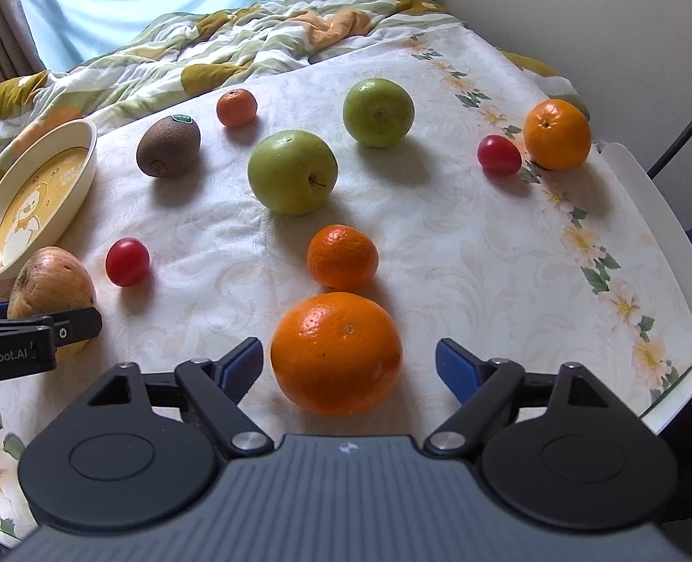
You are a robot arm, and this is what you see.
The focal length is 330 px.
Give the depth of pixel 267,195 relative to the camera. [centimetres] about 18.6 cm
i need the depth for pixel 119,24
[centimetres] about 84.0 cm
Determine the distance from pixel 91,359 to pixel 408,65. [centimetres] about 38.2 cm
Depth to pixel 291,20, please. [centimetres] about 64.8 cm
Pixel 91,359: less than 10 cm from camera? no
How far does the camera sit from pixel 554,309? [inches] about 6.9 in
